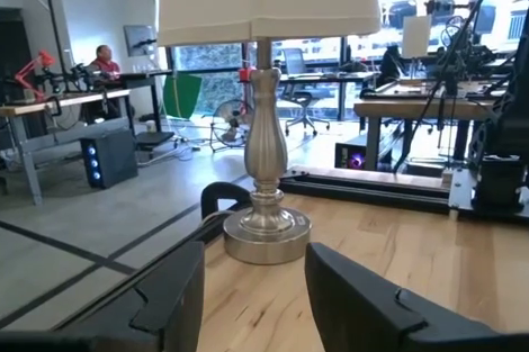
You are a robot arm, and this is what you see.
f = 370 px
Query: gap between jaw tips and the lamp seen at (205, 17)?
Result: The gap is 11.7 in.
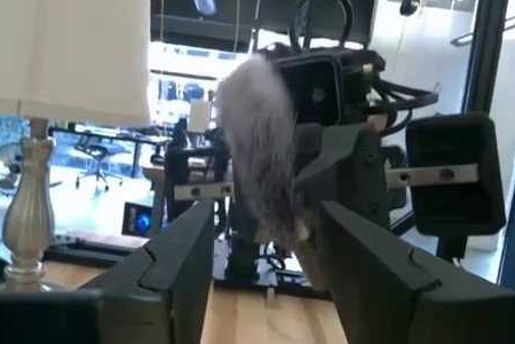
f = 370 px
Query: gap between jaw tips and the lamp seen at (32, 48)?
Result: The gap is 12.6 in.
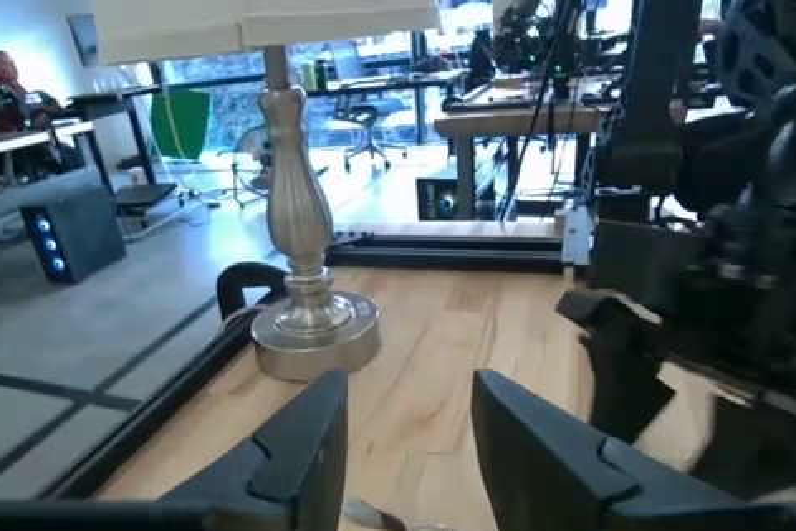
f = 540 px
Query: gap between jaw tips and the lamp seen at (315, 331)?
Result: The gap is 15.3 in.
